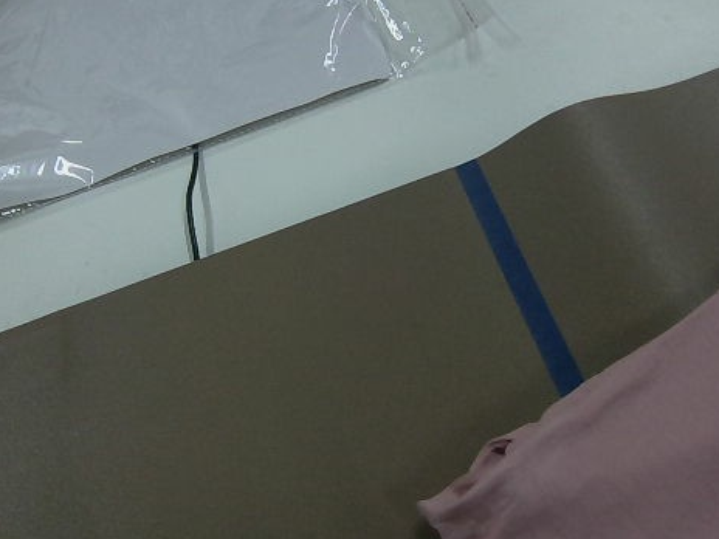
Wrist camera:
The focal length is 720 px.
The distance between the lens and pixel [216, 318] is 308 mm.
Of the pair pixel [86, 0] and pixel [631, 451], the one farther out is pixel [86, 0].
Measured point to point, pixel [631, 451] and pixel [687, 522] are 27 mm apart.
